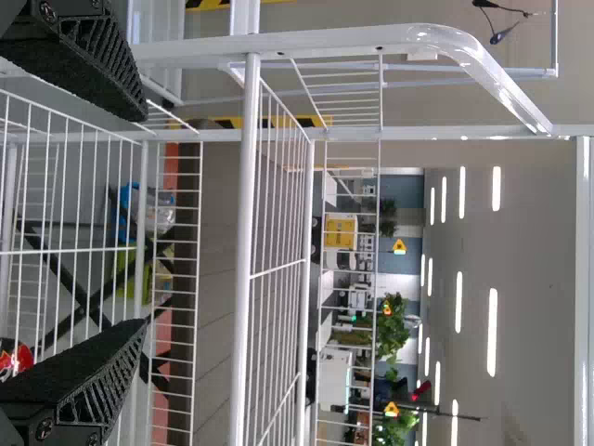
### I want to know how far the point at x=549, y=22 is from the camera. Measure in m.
1.373 m.

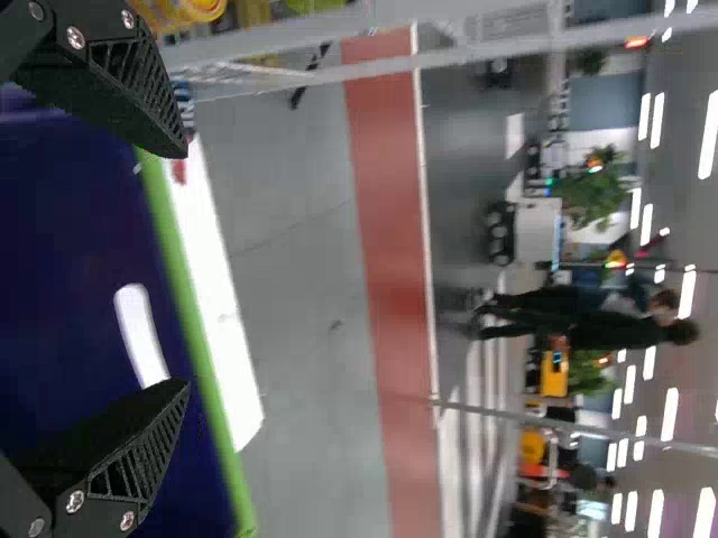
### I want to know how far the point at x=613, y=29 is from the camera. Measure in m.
0.418 m.

